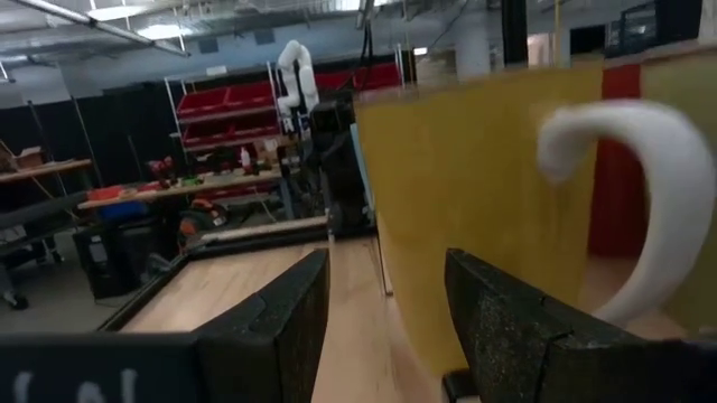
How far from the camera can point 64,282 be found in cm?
323.6

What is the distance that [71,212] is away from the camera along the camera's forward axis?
10.672 feet

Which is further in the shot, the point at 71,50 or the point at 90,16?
the point at 71,50

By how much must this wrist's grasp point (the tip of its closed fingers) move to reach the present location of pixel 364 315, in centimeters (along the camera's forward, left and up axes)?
(36.0, 0.6, -12.3)

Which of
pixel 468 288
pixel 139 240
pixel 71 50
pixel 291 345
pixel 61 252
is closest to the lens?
pixel 291 345

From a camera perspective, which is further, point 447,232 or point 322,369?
point 322,369

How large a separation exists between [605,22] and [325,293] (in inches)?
206.79

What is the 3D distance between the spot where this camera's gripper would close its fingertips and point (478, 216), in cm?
3.4

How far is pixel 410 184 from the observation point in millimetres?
125

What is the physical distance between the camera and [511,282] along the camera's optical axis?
0.267 ft

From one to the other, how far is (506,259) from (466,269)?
3.8 cm

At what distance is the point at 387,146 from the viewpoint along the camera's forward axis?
0.126 meters

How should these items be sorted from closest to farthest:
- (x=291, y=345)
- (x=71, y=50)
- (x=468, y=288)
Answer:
(x=291, y=345)
(x=468, y=288)
(x=71, y=50)

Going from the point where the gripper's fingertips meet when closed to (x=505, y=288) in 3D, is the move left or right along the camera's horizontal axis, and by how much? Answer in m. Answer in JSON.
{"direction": "right", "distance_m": 0.021}

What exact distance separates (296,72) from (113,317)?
227.2cm

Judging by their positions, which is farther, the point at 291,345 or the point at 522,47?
the point at 522,47

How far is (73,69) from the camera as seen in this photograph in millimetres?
4299

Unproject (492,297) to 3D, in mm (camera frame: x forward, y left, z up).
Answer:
(77, -28, -20)

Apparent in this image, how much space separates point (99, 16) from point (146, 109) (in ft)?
3.931

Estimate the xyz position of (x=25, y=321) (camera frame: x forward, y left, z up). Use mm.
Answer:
(2606, 2435, -846)

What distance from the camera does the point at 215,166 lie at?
3.081 metres

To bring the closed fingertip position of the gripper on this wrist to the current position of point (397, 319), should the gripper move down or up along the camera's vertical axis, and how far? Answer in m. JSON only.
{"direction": "down", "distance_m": 0.124}

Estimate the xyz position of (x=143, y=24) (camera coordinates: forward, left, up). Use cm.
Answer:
(424.7, 256.9, 214.5)

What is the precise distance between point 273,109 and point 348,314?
10.933 feet

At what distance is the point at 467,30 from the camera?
444.2 centimetres

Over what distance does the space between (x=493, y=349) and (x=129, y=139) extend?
15.135 ft

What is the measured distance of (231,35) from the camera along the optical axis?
4.580m
